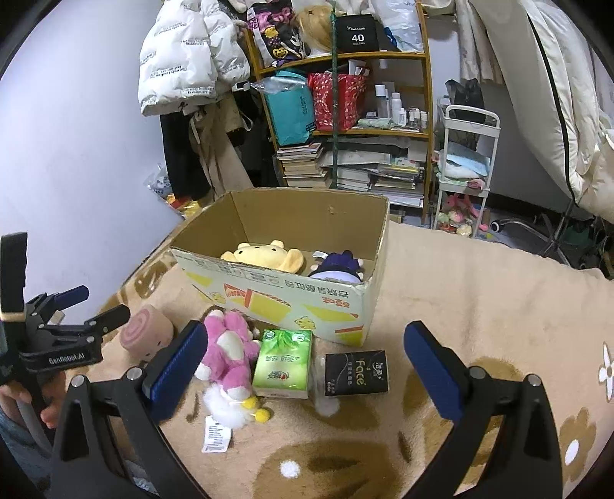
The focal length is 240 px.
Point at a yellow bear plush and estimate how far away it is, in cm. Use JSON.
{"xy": [264, 255], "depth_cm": 32.0}
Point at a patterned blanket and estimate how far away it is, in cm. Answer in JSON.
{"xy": [479, 307], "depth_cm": 24.8}
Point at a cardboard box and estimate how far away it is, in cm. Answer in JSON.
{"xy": [275, 299], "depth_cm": 23.4}
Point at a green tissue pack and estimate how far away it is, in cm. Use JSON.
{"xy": [284, 362], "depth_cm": 21.3}
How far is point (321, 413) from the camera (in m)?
0.206
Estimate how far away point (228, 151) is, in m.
0.978
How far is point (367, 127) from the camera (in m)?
0.829
